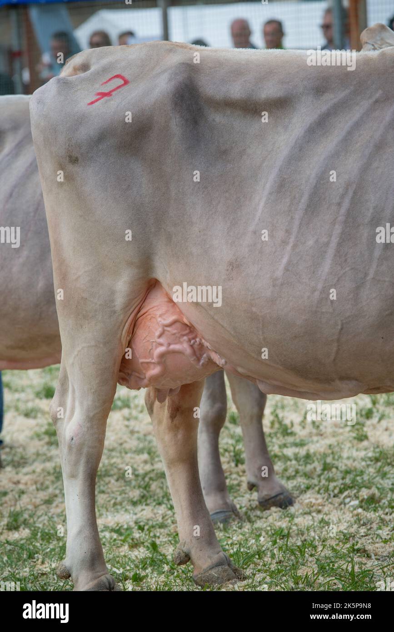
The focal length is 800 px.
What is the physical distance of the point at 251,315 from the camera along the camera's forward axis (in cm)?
244

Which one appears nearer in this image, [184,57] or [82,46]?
[184,57]

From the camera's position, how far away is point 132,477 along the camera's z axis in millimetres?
4695

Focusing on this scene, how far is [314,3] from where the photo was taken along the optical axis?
872cm

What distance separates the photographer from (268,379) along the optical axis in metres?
2.64

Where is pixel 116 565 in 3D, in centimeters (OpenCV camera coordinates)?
(-34, 104, 332)

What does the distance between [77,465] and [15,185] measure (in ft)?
4.87

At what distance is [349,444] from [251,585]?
86.5 inches

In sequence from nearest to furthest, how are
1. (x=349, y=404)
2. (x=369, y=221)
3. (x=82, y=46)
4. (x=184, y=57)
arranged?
1. (x=369, y=221)
2. (x=184, y=57)
3. (x=349, y=404)
4. (x=82, y=46)

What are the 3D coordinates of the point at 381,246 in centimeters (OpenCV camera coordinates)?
(51, -19, 222)

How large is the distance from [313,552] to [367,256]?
5.27ft

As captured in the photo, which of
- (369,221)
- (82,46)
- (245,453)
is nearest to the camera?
(369,221)

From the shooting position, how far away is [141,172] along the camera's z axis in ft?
8.59

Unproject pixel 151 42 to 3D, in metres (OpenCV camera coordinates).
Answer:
(-0.16, -0.95, 2.78)

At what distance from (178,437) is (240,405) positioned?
1.16 m

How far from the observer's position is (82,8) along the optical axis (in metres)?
10.5

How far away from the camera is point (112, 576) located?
116 inches

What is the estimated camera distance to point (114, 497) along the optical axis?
437 centimetres

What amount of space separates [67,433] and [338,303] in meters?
1.17

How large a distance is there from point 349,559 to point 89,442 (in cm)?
122

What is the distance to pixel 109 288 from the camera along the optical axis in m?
2.74

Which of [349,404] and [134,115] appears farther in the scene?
[349,404]
